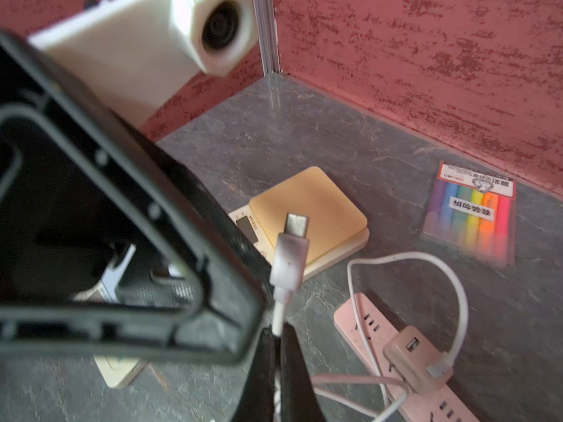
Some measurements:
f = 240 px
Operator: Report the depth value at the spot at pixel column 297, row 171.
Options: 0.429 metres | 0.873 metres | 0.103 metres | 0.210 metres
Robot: 0.429 metres
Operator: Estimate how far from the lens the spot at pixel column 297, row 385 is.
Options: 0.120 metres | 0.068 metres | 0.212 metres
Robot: 0.068 metres
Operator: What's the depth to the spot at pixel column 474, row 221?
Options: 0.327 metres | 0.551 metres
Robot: 0.327 metres
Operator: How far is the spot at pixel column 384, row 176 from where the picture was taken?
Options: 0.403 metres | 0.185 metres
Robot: 0.403 metres
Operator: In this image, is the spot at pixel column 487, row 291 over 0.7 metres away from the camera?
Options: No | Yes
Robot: No
